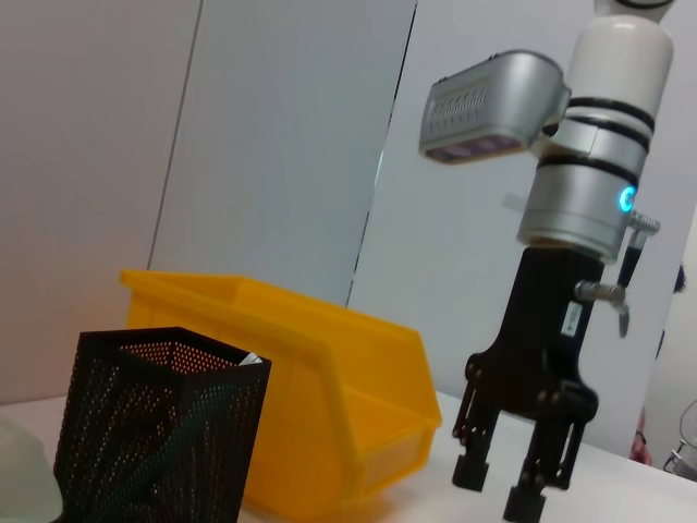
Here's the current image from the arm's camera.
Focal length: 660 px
The extra depth of the point at 417,163 over the point at 187,87 is 0.32 m.
The range offset of the point at 294,198 beyond the point at 249,444 is 0.41 m.
Comparing the point at 217,16 and the point at 501,394, the smaller distance from the camera belongs to the point at 501,394.
The z-distance from the camera to the point at 257,156 is 0.69 m.
